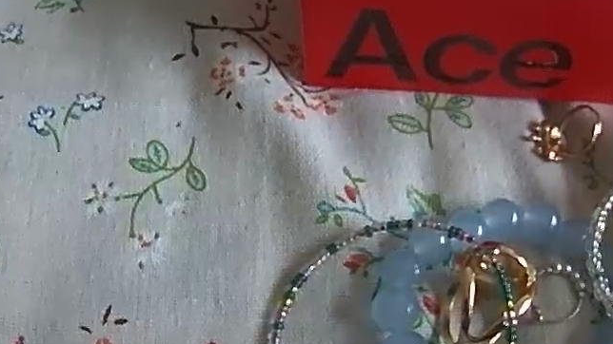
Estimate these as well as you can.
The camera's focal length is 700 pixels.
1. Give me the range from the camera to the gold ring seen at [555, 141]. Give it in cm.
20.2
